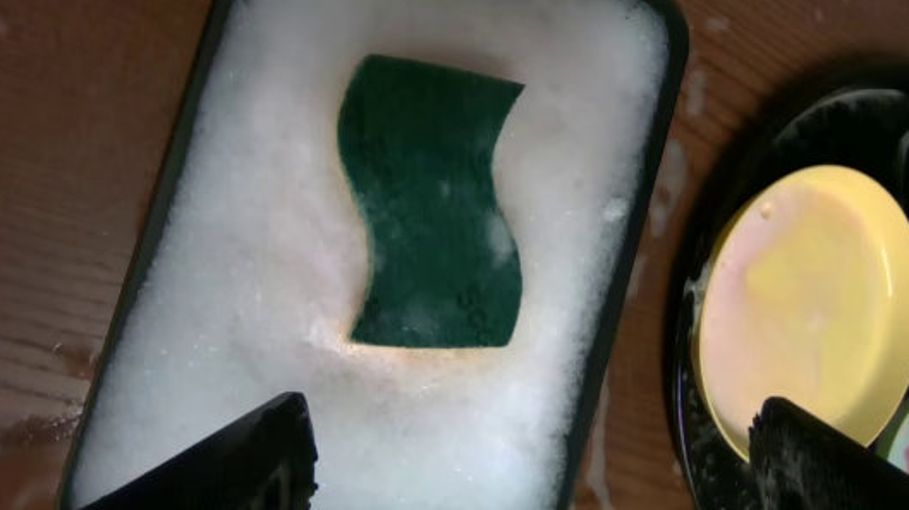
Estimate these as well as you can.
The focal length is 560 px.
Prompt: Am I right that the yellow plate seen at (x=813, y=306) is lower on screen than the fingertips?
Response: No.

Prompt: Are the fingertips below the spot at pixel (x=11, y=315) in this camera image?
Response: Yes.

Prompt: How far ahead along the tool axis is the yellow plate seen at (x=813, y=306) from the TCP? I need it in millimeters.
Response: The yellow plate seen at (x=813, y=306) is 219 mm ahead.

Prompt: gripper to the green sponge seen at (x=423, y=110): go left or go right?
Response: Confirmed: left.

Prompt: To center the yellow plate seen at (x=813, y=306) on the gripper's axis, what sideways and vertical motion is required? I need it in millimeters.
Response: The alignment correction needed for the yellow plate seen at (x=813, y=306) in the end effector's frame is 174 mm to the right and 123 mm down.

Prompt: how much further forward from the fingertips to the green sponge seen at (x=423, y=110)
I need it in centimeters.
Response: It's 14.8 cm.

